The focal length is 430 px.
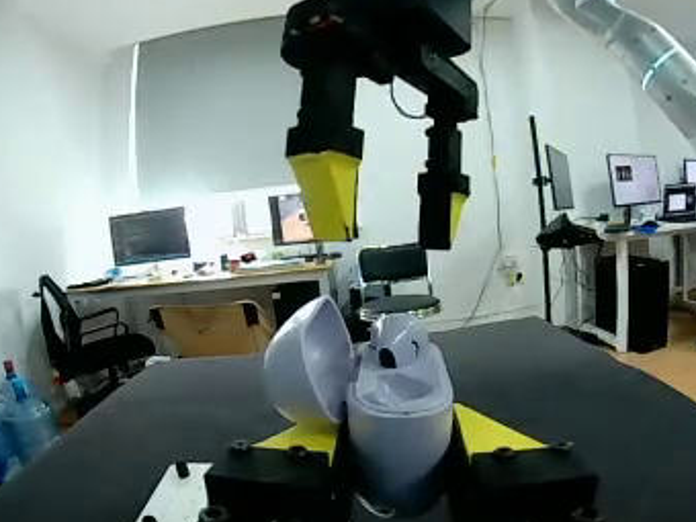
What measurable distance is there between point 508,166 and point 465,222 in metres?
0.52

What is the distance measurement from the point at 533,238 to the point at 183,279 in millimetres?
2365

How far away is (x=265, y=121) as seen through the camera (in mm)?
2857

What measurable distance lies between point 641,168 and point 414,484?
3073 mm

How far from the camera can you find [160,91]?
9.309ft

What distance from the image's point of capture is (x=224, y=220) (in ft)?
9.54

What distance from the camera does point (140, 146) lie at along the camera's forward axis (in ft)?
9.41

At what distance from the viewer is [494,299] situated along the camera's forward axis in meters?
2.96

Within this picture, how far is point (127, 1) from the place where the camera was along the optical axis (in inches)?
84.82

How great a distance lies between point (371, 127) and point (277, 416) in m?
2.65

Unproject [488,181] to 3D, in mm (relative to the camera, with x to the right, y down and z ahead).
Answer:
(983, -564, 2895)

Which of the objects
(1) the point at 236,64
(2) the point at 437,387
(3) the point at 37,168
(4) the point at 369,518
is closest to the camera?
(2) the point at 437,387

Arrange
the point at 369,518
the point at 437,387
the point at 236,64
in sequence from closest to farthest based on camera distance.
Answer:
the point at 437,387, the point at 369,518, the point at 236,64

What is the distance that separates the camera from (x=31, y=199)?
2.10 m

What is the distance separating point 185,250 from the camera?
2733 mm

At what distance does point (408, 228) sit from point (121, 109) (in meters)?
2.36

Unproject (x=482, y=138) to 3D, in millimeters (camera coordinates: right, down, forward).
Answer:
(940, -874, 2870)

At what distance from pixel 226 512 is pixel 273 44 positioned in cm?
321.9

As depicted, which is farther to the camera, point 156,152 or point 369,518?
point 156,152

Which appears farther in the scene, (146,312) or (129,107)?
(129,107)

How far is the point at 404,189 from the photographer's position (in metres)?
2.89

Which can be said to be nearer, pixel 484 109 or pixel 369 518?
pixel 369 518

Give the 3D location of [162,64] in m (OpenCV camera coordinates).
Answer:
(-1.446, -1.456, 2.821)
